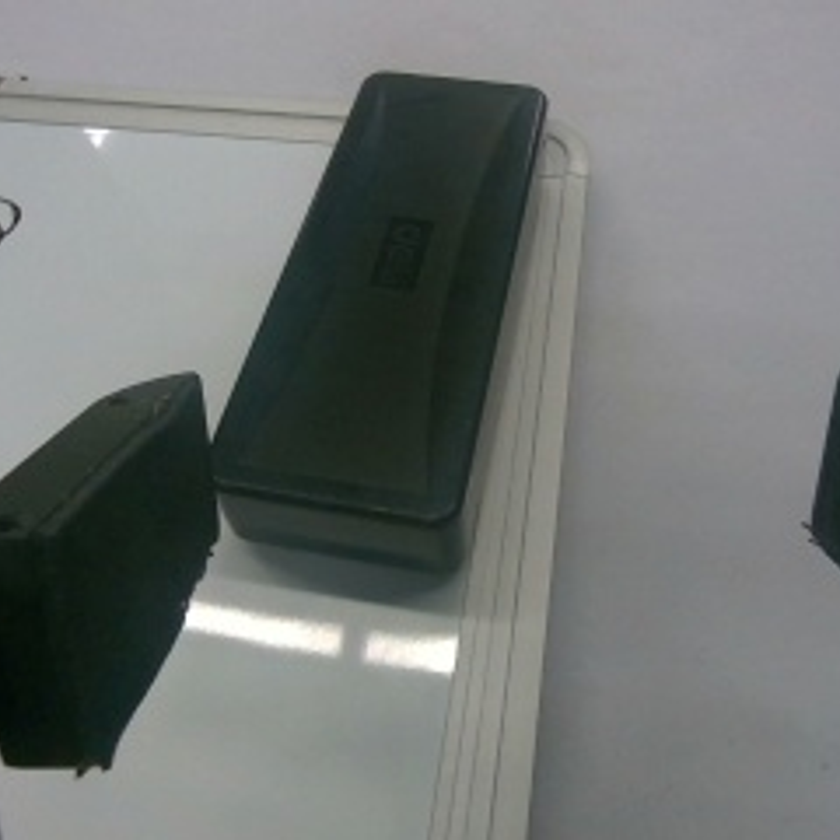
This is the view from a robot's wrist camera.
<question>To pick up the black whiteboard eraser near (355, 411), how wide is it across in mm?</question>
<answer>49mm.</answer>
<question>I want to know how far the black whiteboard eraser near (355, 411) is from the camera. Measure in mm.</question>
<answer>147mm.</answer>
